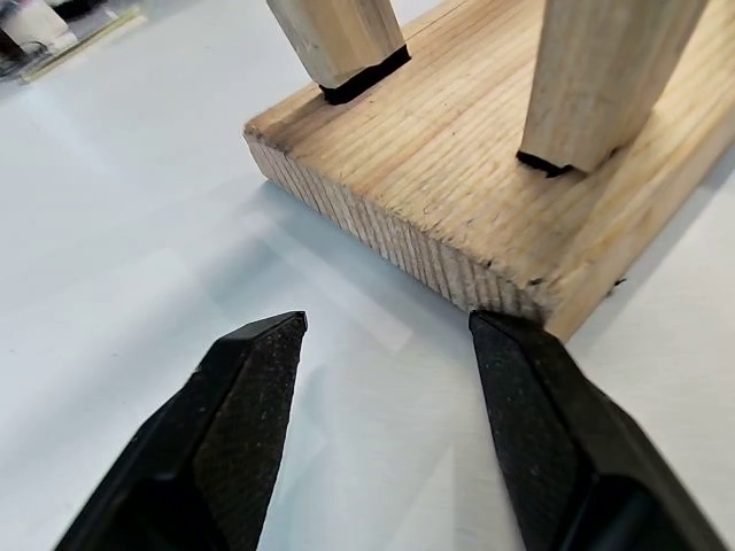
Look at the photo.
### How far away does the point at 549,216 sit from the point where this was shot (centimeters)?
8.9

### Give the depth of the point at 69,456 relative to the camera. Give it in centimeters.
10.7

### What distance separates the point at 69,456 from the point at 349,465 (centimeters)?
9.1

### Give an estimate of the distance between the point at 549,216 and the point at 434,250. Give it in centimeters.
3.0

### How far is the point at 610,347 away from the point at 469,189 (centimeters)?
5.7

### Report the depth value at the point at 434,250. Give it in centimeters.
9.8

